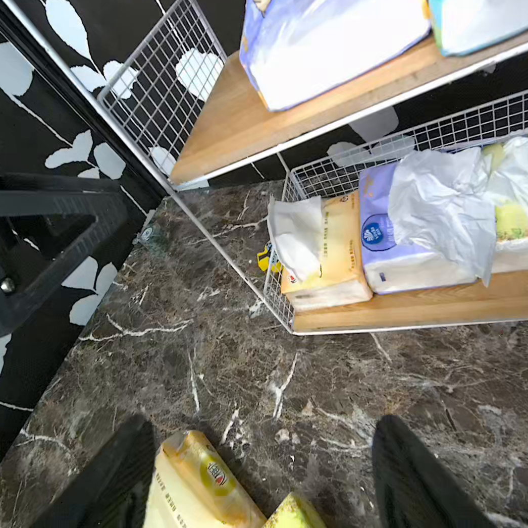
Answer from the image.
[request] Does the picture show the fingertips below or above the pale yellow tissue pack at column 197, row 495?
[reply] In the picture, the fingertips are above the pale yellow tissue pack at column 197, row 495.
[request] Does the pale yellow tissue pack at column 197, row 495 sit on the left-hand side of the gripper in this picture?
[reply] yes
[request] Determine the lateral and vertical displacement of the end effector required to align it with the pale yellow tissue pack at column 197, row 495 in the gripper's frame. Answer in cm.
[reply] You'd move 5.7cm to the left and 25.3cm down.
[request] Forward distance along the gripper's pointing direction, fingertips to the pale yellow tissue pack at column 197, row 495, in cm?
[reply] 11.6cm ahead.
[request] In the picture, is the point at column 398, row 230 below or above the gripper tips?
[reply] The point at column 398, row 230 appears above the gripper tips in the picture.
